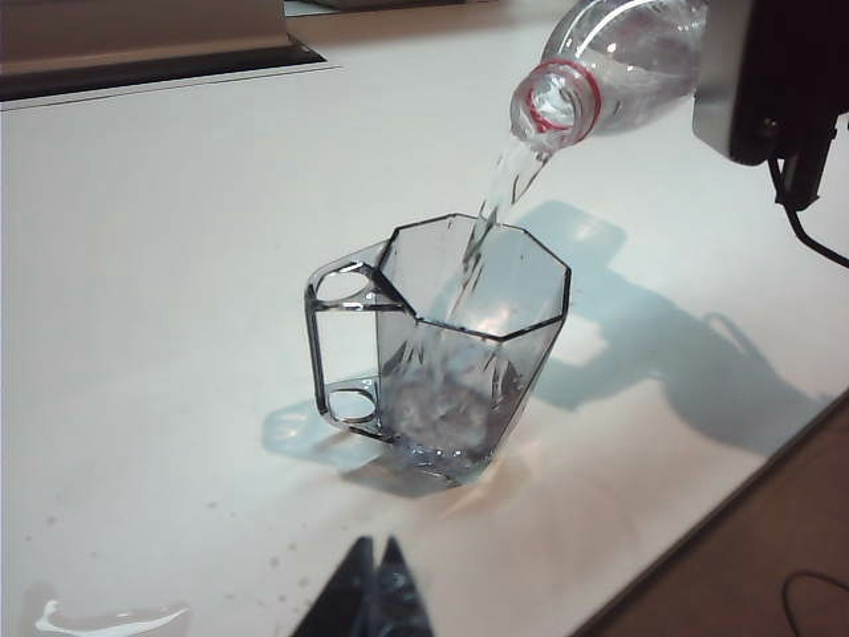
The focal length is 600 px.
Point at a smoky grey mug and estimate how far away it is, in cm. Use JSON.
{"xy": [457, 344], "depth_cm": 22.0}
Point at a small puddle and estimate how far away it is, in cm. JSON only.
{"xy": [94, 616], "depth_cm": 22.4}
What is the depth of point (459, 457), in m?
0.279
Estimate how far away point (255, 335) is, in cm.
34.0
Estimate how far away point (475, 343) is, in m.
0.217
